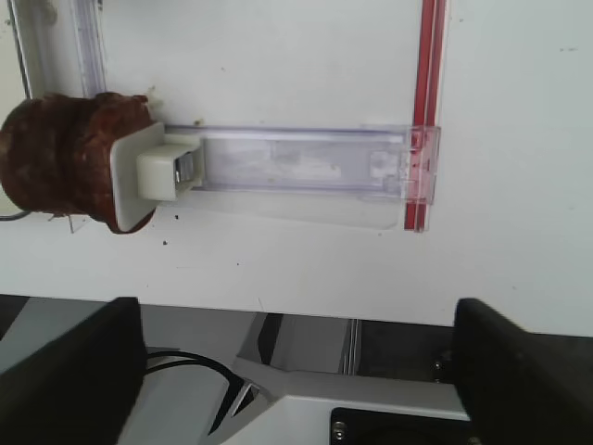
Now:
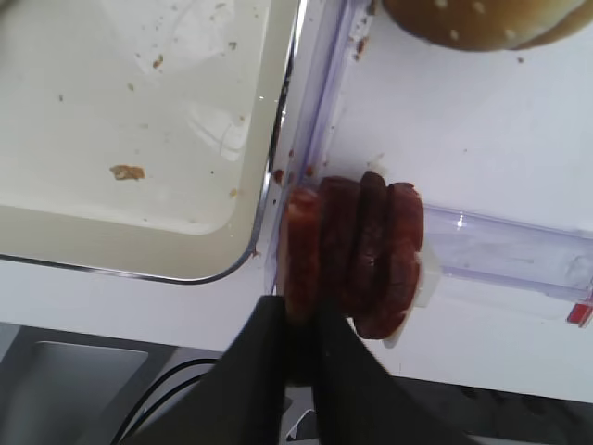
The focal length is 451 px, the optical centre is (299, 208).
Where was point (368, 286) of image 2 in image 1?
[80, 175]
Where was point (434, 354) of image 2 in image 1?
[285, 282]
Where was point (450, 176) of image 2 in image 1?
[218, 96]
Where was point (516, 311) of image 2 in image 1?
[344, 223]
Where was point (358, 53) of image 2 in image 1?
[97, 5]
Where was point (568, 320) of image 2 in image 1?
[404, 227]
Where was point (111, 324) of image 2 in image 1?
[7, 282]
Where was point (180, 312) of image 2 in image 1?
[52, 265]
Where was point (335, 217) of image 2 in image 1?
[45, 122]
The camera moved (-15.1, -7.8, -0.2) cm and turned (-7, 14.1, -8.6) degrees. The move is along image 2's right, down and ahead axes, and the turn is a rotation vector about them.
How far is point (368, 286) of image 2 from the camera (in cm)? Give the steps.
In image 1: (80, 175)
Lens distortion: small
With the camera's turn undone = (80, 175) rotated by (7, -14.1, 8.6) degrees = (-73, 59)
Parallax in x = -73 - 368 = -441 px
Pixels from centre = -73 - 299 = -372 px
Depth = (focal length × move right - pixels from centre × move ahead) / parallax = (451 × (-15.1) - (-372) × (-0.2)) / (-441) = (-6810.1 - 74.4) / (-441) = -6884.5 / (-441) = 15.6 cm
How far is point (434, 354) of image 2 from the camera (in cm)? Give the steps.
In image 1: (285, 282)
Lens distortion: small
With the camera's turn undone = (285, 282) rotated by (7, -14.1, 8.6) degrees = (165, 217)
Parallax in x = 165 - 434 = -269 px
Pixels from centre = 165 - 299 = -134 px
Depth = (focal length × move right - pixels from centre × move ahead) / parallax = (451 × (-15.1) - (-134) × (-0.2)) / (-269) = (-6810.1 - 26.8) / (-269) = -6836.9 / (-269) = 25.4 cm
